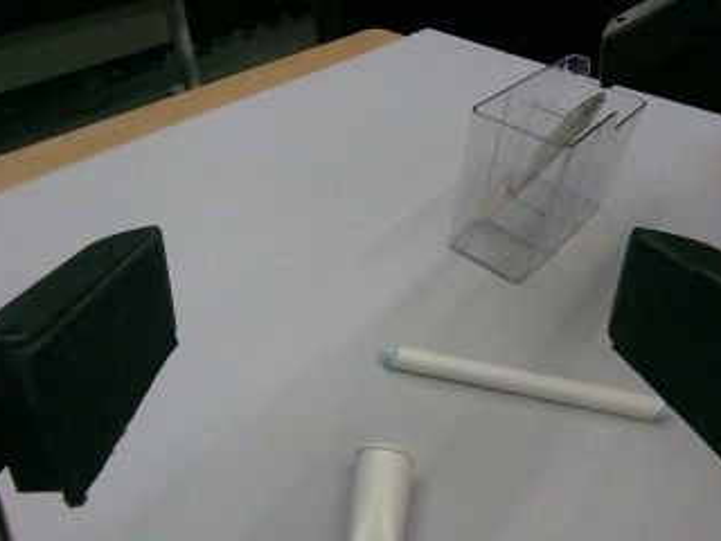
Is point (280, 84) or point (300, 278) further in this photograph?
point (280, 84)

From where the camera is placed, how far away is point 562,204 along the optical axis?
29.4 cm

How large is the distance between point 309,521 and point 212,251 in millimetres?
196

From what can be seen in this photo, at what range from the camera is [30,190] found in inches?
15.44

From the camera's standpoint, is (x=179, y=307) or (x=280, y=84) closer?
(x=179, y=307)

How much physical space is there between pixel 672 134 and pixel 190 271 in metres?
0.46

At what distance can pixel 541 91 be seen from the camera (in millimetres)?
337

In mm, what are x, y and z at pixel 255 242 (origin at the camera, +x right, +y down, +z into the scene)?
(-75, -20, 350)

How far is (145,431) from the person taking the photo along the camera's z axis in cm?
24.3

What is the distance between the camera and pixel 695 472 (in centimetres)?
23.3

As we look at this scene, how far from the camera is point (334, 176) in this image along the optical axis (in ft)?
1.35

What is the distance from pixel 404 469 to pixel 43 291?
17.9 centimetres

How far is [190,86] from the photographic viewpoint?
72.60 inches

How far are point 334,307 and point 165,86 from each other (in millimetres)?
2103

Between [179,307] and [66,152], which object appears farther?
[66,152]

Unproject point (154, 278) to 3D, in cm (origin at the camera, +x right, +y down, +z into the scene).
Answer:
(-3.5, 0.1, 8.2)

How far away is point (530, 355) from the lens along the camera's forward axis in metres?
0.28

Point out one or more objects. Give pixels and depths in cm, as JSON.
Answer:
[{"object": "box", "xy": [544, 170], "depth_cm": 26.8}]
